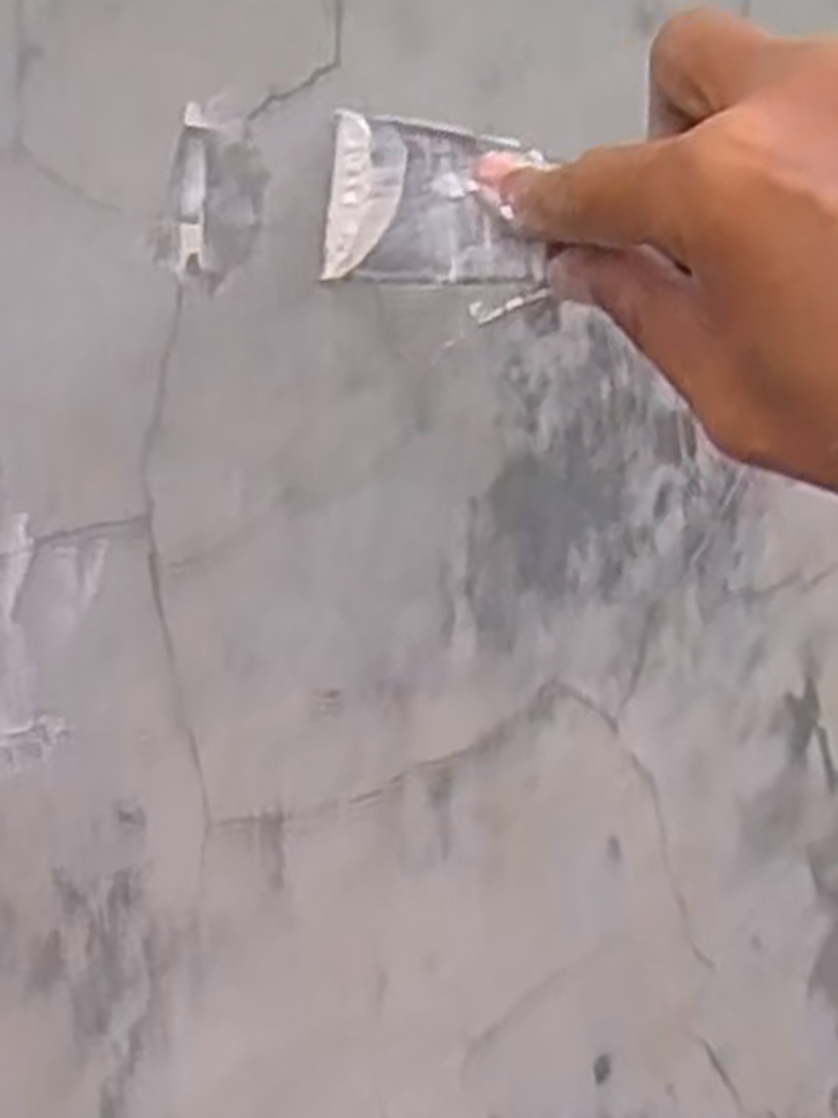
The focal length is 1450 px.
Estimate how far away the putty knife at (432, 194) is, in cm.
32.3
